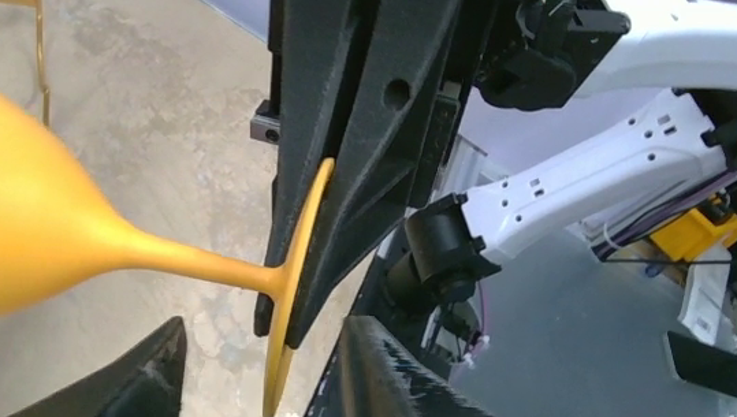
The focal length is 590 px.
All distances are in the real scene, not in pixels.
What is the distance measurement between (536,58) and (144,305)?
15.50 inches

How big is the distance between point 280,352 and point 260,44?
672mm

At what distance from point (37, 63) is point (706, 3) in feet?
1.93

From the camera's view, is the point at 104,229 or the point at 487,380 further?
the point at 487,380

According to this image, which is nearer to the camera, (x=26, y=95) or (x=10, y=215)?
(x=10, y=215)

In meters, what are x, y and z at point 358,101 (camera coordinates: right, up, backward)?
(-0.004, 0.031, -0.175)

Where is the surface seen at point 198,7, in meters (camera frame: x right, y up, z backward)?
(-0.223, 0.262, -0.757)

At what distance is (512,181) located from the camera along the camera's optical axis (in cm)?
53.1

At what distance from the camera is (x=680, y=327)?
33.67 inches

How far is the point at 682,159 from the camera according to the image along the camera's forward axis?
0.46m

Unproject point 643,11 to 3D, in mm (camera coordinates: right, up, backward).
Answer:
(143, 103, -328)

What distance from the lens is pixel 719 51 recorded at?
14.03 inches

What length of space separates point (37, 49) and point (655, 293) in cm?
85.5

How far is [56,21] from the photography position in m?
0.63

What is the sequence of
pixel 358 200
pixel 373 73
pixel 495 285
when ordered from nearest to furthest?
pixel 373 73 → pixel 358 200 → pixel 495 285

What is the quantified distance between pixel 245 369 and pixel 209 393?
0.04m

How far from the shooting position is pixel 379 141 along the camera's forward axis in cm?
17.5

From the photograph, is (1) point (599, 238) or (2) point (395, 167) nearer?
(2) point (395, 167)

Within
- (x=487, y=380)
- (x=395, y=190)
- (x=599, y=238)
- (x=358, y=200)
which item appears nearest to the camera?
(x=358, y=200)

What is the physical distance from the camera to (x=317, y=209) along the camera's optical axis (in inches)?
6.88

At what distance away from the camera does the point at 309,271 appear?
6.79 inches

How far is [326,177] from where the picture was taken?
17.3 cm

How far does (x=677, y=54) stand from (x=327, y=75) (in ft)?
0.83
